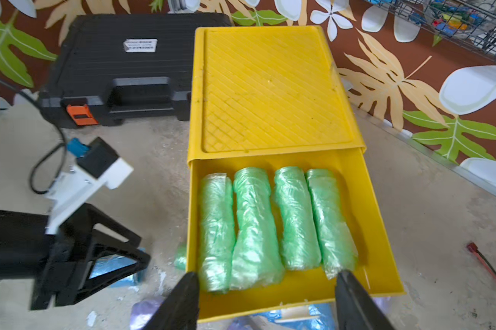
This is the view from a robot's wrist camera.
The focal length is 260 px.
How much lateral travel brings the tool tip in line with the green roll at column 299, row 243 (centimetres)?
Right 3 centimetres
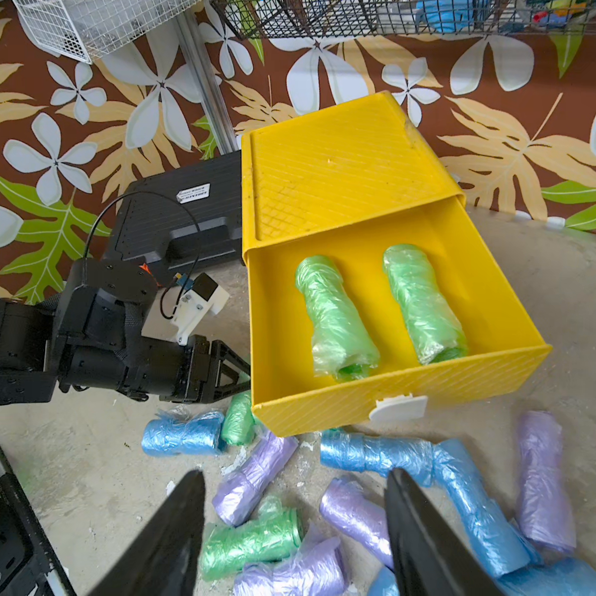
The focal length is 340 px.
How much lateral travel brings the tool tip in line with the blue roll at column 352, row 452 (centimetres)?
Right 6 centimetres
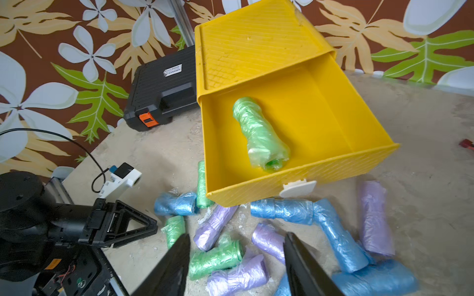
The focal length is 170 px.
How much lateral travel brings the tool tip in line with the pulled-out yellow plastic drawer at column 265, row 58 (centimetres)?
Right 4 centimetres
